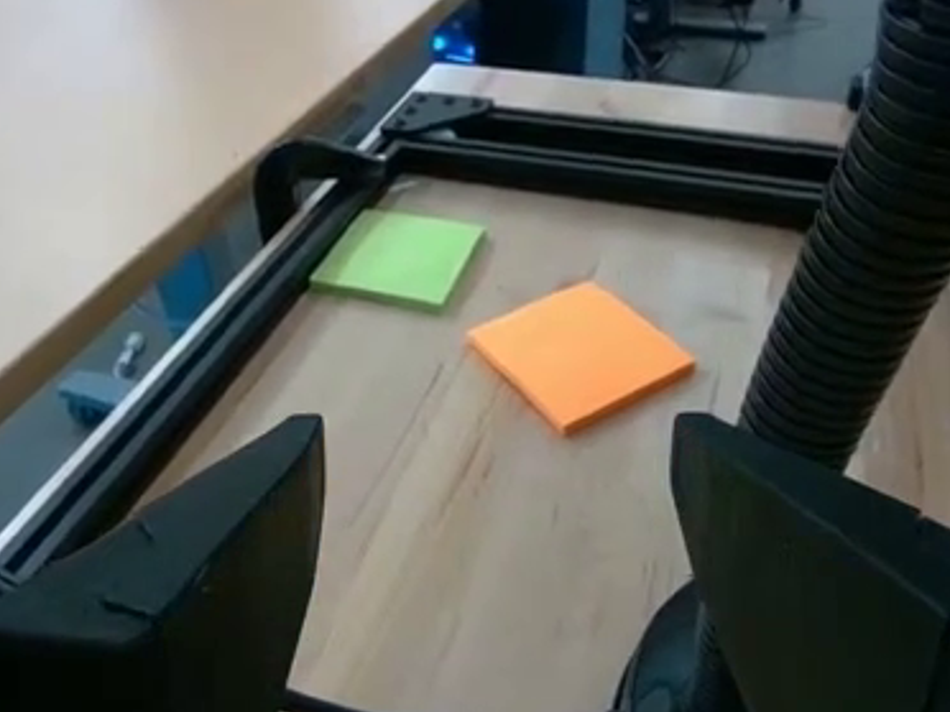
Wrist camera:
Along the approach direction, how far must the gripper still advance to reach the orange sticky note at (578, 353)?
25.5 centimeters.
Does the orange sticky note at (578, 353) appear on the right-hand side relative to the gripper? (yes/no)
Yes.
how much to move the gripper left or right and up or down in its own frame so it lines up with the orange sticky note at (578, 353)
5.5 centimeters right, 9.5 centimeters down.
